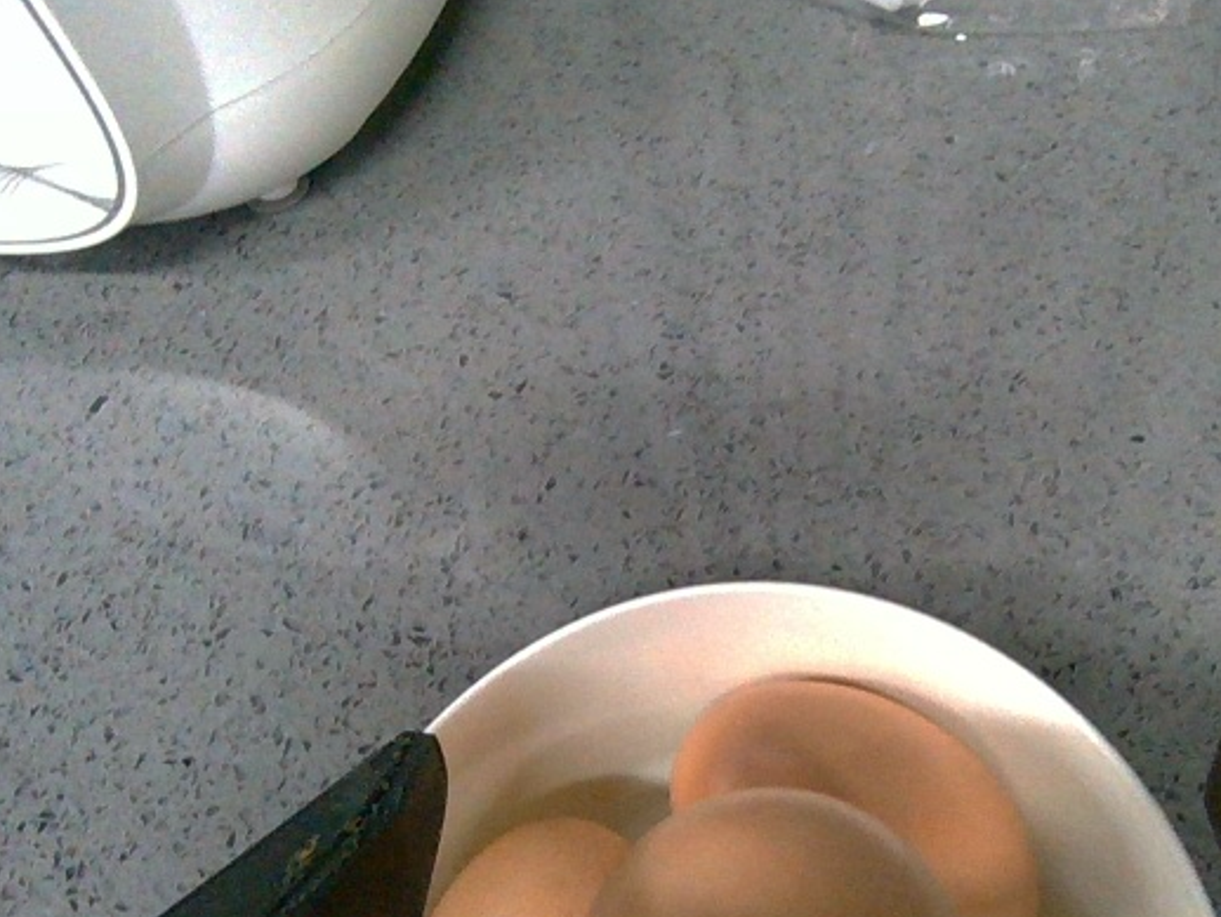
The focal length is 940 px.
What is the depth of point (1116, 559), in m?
0.188
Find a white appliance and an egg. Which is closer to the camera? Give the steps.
White appliance: pixel (144, 95), depth ≈ 20.0 cm
Egg: pixel (819, 736), depth ≈ 13.0 cm
Compare the depths: 13.0 < 20.0
Closer to the camera: egg
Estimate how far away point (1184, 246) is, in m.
0.230
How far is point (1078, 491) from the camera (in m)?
0.197
